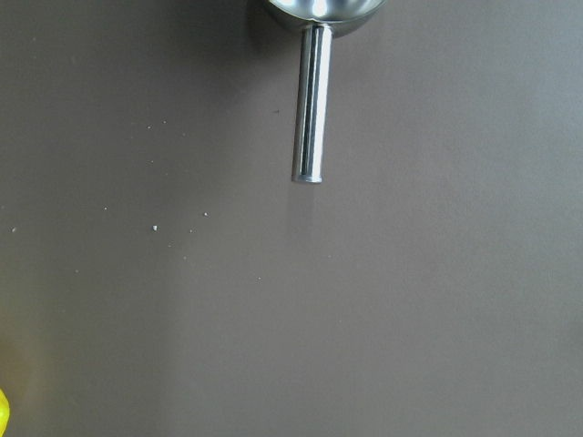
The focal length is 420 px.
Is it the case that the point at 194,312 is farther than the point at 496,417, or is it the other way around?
the point at 496,417

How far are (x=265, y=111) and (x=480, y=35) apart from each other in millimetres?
164

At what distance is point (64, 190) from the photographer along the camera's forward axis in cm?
29.3

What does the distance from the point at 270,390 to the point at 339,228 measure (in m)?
0.133

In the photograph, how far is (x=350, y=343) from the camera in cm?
31.9

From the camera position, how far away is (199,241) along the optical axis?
303mm

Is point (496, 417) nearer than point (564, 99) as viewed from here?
No

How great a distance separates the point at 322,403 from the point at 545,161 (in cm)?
24.8

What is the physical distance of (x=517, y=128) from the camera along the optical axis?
311mm

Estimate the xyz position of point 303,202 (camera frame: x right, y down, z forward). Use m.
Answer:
(0.008, -0.011, 0.305)

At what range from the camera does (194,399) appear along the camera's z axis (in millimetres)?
315

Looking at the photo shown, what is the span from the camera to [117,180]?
295mm

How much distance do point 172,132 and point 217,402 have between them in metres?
0.202

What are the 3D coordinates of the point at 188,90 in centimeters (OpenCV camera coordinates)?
(-7.2, -8.8, 29.2)

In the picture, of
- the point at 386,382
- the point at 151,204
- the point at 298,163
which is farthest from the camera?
the point at 386,382

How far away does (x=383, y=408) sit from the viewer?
327 millimetres

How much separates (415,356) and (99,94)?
0.299 meters

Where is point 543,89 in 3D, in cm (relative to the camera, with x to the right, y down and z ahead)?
(18.4, -9.4, 30.9)

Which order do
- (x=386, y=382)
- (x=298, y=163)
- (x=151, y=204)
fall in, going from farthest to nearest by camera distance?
(x=386, y=382)
(x=151, y=204)
(x=298, y=163)

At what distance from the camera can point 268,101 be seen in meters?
0.296

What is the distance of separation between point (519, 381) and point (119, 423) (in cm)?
31.0

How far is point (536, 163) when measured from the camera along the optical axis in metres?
0.315
